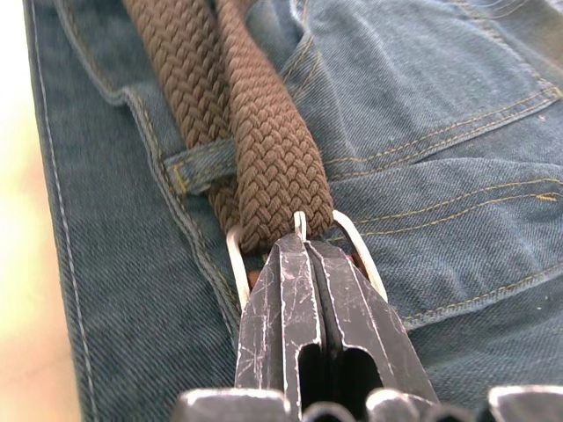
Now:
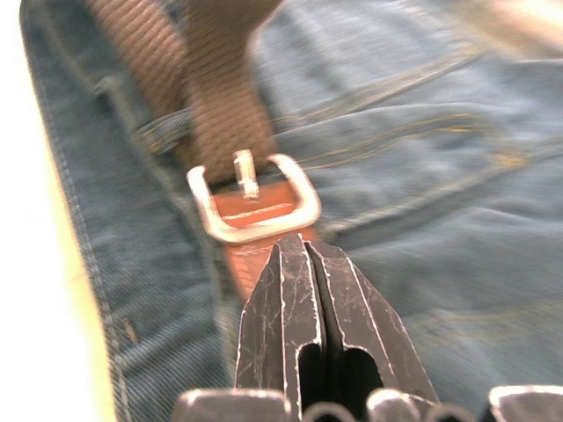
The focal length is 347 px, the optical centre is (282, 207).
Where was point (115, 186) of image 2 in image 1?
[124, 238]
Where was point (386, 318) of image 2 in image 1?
on the gripper
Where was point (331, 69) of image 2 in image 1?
[397, 99]
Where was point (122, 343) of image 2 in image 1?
out of view
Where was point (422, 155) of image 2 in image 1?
[506, 228]
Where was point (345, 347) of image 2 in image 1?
on the gripper
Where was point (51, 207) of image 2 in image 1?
[35, 260]
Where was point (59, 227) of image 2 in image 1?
[43, 292]
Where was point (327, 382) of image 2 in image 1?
on the gripper
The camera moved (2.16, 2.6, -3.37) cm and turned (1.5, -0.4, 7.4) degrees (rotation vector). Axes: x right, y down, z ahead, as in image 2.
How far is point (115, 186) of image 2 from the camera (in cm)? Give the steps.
Same point in image 1: (124, 238)
Lens distortion: small
With the camera's turn undone = (124, 238) rotated by (-1.5, 0.4, -7.4) degrees = (132, 267)
Disparity in y = 267 - 186 = 81 px
Pixels from centre = 267 - 207 = 60 px
Depth = (focal length · move down - pixels from centre · move ahead) / disparity = (347 · 2.6 - 60 · (-3.37)) / 81 = (902.2 - (-202.2)) / 81 = 1104.4 / 81 = 13.6 cm
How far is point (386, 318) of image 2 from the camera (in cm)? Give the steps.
Same point in image 1: it moves with the camera, so can't triangulate
Depth ≈ 6.5 cm
